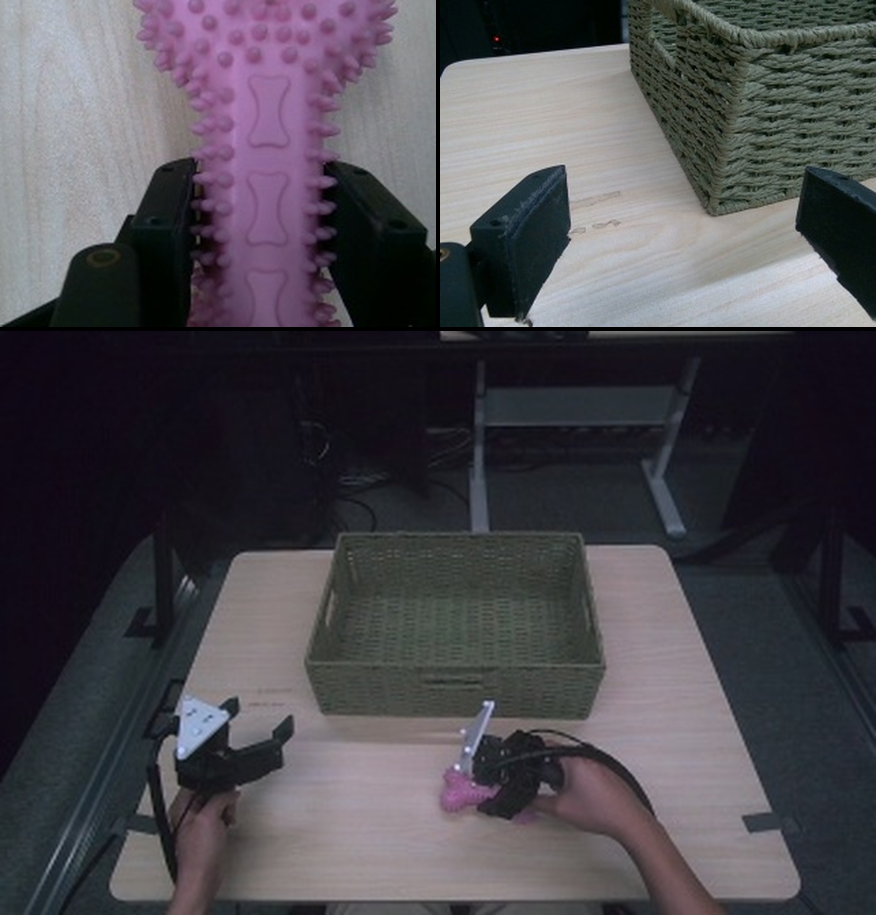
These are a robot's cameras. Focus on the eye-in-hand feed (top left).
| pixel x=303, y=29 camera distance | 7.6 cm |
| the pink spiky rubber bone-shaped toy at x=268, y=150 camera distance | 7.7 cm |
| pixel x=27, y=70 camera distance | 11.4 cm |
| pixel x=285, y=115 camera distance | 7.7 cm |
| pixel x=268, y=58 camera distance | 7.7 cm |
